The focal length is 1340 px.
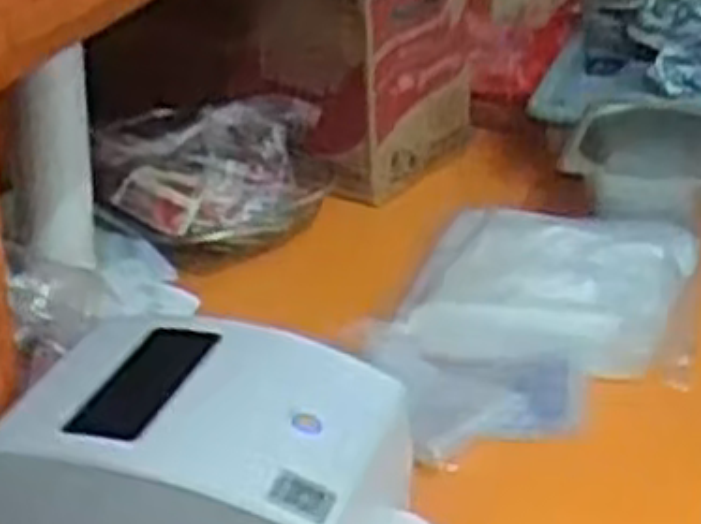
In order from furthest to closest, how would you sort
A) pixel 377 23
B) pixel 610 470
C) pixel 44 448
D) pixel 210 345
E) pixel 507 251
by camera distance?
pixel 377 23 > pixel 507 251 > pixel 610 470 > pixel 210 345 > pixel 44 448

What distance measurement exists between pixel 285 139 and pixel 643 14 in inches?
22.38

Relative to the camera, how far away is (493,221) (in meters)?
1.291

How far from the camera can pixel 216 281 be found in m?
1.316

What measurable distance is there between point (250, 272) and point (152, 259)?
10.5cm

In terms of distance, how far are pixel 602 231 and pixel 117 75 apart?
1.725ft

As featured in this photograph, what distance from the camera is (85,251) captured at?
124.9cm

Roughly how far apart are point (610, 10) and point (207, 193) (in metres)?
0.613

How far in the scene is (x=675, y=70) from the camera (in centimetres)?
159.4

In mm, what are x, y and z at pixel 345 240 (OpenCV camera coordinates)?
(-5, -22, 1391)

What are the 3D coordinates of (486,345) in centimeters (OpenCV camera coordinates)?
(11.5, 7.1, 113.1)

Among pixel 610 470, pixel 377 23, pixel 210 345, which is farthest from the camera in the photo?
pixel 377 23

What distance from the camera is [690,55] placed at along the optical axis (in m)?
1.600

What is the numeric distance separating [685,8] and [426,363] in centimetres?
76.1

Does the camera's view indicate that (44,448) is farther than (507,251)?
No

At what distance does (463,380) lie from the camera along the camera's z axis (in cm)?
110.2

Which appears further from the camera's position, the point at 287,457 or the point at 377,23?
the point at 377,23

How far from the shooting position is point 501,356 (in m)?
1.125

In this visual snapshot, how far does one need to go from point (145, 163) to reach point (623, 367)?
0.514 meters

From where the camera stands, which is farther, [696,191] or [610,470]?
[696,191]

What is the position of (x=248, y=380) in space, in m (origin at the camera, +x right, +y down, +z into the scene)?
(-0.061, 0.071, 0.801)

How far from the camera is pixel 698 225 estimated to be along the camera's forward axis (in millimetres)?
1295

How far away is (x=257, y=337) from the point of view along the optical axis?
0.846 metres
